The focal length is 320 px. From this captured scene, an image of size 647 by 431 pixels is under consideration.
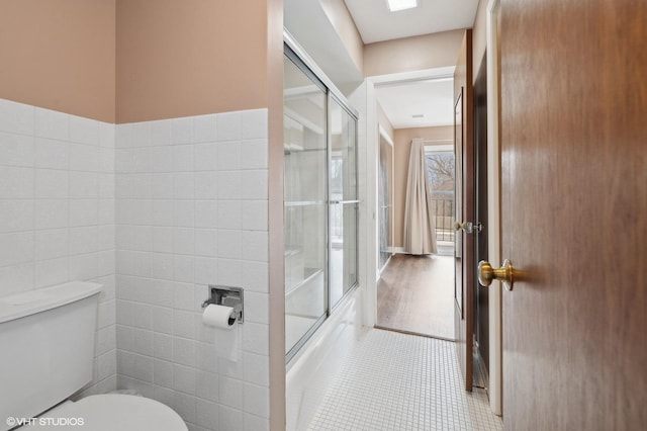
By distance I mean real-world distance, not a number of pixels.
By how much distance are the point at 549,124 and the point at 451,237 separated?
6563mm

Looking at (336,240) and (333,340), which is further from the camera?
(336,240)

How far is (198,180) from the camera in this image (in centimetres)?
121

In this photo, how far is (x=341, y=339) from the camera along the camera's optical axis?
2148 mm

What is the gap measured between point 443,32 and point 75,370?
3.05m

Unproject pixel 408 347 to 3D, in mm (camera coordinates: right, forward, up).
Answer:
(645, 2393, -996)

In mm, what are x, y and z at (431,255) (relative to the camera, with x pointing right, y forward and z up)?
(2019, 5945, -749)

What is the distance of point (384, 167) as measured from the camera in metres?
5.09

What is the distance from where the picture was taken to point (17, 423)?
3.11ft

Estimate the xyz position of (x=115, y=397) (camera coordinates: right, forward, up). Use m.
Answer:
(-0.72, 1.10, -0.63)

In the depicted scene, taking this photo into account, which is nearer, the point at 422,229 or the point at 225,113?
the point at 225,113

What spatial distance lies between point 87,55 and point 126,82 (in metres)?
0.15

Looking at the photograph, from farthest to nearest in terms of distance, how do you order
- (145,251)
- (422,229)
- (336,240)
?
(422,229), (336,240), (145,251)

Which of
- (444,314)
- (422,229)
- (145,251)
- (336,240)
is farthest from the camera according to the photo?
(422,229)

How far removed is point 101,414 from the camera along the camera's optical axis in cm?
102

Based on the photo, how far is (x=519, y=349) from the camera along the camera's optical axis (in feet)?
2.31

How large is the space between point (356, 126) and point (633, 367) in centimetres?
261

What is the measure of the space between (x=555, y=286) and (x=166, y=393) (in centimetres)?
142

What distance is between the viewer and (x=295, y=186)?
1854 mm

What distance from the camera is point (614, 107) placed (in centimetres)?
36

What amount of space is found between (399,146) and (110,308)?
18.6 ft

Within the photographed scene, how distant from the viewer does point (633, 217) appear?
33 centimetres
